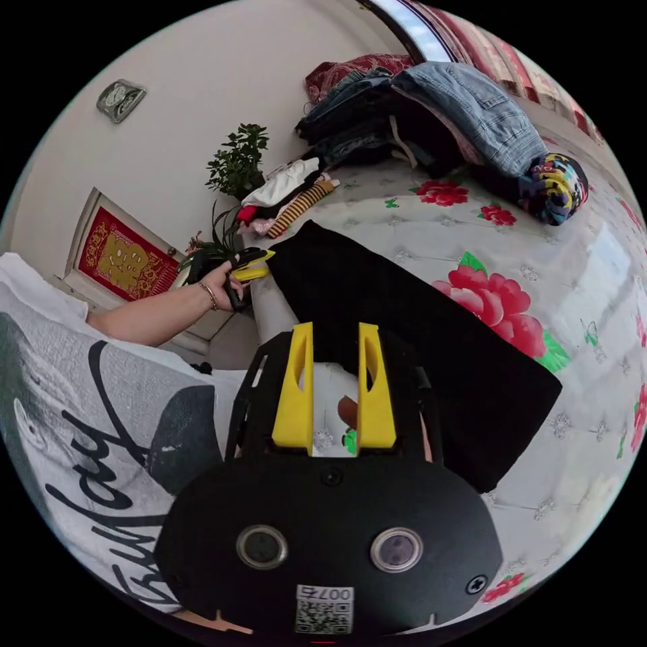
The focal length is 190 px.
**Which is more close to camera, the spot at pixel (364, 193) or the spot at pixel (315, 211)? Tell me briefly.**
It's the spot at pixel (364, 193).

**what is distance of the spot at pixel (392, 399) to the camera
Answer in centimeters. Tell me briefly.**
It's about 7.1 centimetres away.

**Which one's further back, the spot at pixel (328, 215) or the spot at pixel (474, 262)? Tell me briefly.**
The spot at pixel (328, 215) sits farther back.

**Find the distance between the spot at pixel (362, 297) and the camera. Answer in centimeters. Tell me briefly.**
Somewhere near 39.1 centimetres.

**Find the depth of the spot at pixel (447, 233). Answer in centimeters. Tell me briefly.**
Somewhere near 36.0 centimetres.

